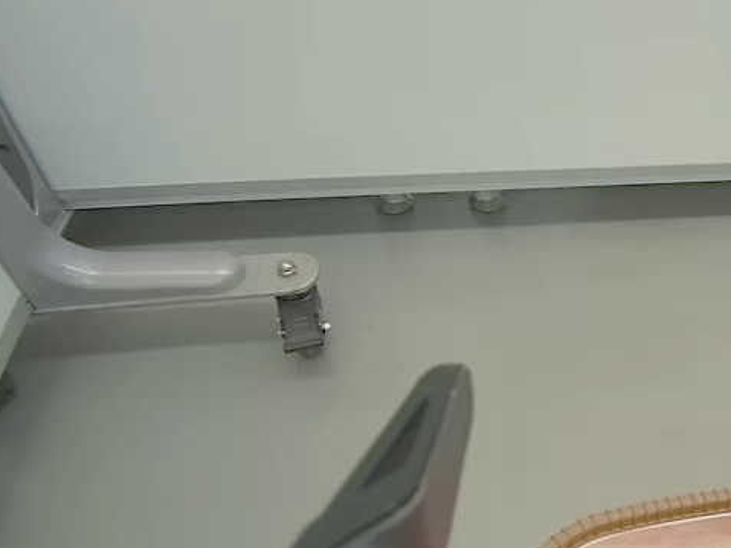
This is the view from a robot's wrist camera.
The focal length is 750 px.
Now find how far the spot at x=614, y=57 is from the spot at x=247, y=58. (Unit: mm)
Around 292 mm.
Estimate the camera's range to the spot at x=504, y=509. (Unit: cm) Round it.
The depth is 53 cm.
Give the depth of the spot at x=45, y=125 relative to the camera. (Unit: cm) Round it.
71 cm or so.
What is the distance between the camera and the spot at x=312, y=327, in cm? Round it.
Depth: 64 cm.
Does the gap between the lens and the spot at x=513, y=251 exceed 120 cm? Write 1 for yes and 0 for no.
0
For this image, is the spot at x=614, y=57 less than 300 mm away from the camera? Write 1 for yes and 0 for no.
0
